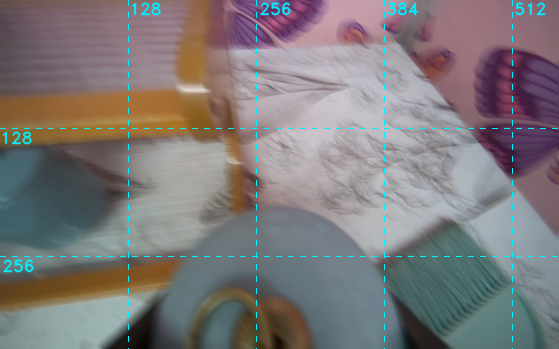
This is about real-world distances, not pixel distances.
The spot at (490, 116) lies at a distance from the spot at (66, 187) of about 55.9 cm.
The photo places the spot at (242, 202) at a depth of 19.3 cm.
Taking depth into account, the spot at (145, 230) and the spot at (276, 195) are 14.8 cm apart.
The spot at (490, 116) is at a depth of 31.8 cm.
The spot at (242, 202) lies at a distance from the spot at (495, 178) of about 33.4 cm.
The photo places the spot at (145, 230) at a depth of 21.3 cm.
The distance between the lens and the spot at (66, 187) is 16.7 cm.
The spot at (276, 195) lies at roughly 23.9 cm from the camera.
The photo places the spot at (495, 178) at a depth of 26.2 cm.
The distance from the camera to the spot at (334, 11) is 40.5 cm.
